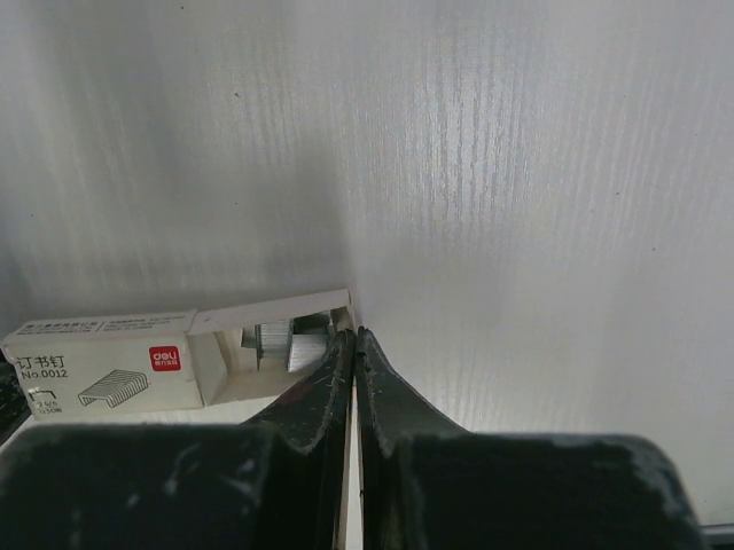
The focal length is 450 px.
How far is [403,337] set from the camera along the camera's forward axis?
0.517 feet

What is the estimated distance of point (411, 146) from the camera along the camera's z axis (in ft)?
0.432

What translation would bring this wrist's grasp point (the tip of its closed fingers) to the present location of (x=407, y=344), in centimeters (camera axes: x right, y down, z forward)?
(1.8, 0.3, 1.0)

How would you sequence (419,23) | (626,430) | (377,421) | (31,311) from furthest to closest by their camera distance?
(626,430) > (31,311) > (419,23) > (377,421)

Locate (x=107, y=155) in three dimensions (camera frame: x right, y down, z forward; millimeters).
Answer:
(-75, -36, 128)

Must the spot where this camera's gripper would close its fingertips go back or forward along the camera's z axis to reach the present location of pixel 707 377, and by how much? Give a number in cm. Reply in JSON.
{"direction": "forward", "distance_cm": 2.3}

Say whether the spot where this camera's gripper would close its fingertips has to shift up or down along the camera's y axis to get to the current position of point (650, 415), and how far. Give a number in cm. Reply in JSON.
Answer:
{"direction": "down", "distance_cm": 3.5}

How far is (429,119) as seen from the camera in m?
0.129

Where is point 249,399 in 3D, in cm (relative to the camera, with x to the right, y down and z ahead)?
(-3.8, 3.9, 14.7)

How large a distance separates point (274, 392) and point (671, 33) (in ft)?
0.517

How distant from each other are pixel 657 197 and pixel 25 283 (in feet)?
0.669

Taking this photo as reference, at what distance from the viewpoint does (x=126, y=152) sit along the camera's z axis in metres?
0.128

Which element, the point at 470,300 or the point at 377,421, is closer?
the point at 377,421

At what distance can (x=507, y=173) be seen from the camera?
0.136 m

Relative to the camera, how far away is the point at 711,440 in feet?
0.609

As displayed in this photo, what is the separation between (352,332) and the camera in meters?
0.141

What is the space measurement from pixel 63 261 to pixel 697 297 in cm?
21.4

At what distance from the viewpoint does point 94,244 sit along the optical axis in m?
0.138

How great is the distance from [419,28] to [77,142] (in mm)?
101

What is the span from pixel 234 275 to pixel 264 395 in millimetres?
40

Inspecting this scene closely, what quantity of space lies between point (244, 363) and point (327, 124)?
0.081m

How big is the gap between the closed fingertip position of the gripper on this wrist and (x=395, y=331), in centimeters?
1.5

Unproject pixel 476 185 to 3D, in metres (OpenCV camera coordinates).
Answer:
(0.034, -0.029, 0.137)

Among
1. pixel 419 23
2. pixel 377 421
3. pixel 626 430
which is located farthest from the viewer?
pixel 626 430

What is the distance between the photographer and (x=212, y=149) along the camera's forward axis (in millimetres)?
129

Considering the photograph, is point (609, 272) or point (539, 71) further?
point (609, 272)

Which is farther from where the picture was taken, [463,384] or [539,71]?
[463,384]
